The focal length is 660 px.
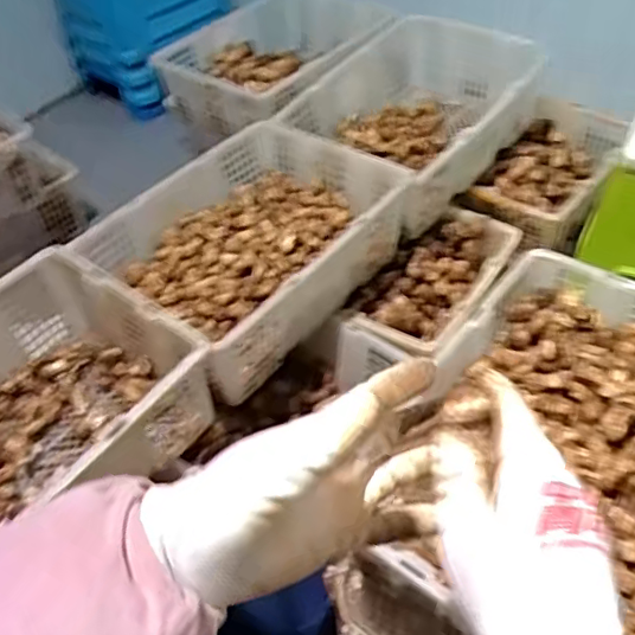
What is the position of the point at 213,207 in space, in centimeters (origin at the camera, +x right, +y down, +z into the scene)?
(-17.7, -18.8, 113.0)

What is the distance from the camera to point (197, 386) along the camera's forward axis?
2.855ft

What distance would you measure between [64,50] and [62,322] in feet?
3.914

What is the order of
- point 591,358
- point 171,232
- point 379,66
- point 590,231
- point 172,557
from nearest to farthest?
point 172,557, point 591,358, point 171,232, point 590,231, point 379,66

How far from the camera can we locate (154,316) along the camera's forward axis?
0.857m

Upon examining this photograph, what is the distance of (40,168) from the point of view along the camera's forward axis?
128.5 cm

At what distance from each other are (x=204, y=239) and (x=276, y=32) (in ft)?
2.551

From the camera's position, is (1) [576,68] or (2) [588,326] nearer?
(2) [588,326]

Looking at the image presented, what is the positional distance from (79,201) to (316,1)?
0.730 m

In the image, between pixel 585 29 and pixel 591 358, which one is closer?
pixel 591 358

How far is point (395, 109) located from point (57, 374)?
0.899m

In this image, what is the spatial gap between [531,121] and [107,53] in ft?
3.409

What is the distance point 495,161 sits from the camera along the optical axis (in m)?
1.356

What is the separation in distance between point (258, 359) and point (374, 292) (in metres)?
0.295

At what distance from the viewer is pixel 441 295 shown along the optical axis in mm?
1171

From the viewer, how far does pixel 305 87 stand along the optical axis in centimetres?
132.3

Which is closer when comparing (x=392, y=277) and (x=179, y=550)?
(x=179, y=550)

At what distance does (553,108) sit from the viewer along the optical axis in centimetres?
147.2

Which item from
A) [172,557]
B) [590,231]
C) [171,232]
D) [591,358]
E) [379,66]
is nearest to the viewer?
[172,557]

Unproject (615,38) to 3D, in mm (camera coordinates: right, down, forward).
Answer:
(610, -571, 1351)

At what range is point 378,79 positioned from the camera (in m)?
1.411

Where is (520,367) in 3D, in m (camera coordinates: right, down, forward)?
(0.252, 0.063, 0.820)

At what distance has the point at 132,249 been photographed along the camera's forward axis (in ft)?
3.612
